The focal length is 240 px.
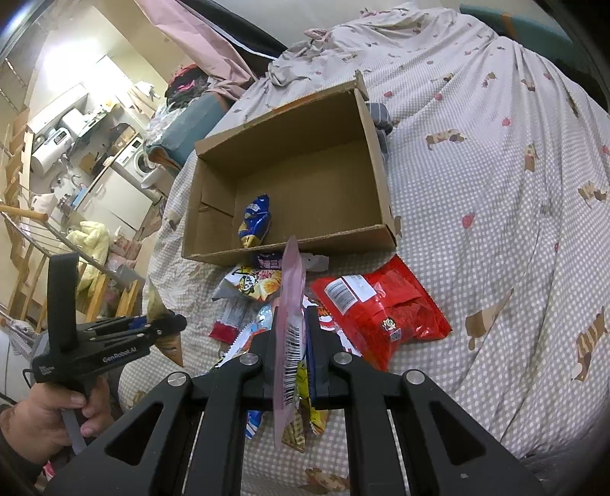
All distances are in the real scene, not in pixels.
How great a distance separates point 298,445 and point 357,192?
0.32 m

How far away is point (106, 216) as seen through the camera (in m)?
1.87

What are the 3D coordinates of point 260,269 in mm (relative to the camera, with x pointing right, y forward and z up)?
(-41, 272, -19)

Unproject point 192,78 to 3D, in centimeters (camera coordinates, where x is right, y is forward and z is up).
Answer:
(-50.2, 81.7, 84.6)

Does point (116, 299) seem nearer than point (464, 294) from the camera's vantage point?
No

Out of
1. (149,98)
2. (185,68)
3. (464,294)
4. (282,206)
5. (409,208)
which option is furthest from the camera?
(149,98)

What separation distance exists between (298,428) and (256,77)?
1.44m

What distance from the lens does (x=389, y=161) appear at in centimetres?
34.4

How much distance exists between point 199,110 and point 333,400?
0.91 meters

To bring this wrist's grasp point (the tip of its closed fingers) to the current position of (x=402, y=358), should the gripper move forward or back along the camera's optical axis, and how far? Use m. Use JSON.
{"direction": "forward", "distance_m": 0.065}

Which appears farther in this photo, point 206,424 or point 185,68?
point 185,68

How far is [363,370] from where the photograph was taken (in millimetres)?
71

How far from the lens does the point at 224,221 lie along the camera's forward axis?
407mm

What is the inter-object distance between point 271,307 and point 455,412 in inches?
7.63

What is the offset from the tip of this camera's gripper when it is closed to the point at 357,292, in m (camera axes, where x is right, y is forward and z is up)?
(0.051, 0.065, 0.003)

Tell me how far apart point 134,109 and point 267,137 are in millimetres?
3113

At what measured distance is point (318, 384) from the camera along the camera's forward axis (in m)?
0.07

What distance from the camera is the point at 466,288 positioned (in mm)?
190

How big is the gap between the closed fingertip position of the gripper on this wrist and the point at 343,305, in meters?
0.08

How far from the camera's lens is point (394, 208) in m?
0.29

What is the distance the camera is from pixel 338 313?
0.20 m

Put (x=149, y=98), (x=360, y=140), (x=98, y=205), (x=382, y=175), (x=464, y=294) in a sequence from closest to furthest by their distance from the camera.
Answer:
(x=464, y=294) → (x=382, y=175) → (x=360, y=140) → (x=98, y=205) → (x=149, y=98)

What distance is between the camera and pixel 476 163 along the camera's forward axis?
24.4cm

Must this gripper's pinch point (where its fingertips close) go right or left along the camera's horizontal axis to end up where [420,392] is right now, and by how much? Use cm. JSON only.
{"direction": "right", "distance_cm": 3.7}

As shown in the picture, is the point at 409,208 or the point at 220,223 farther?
the point at 220,223

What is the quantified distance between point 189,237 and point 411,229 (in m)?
0.32

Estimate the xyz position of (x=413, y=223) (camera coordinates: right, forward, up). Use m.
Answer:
(0.148, 0.267, 0.038)
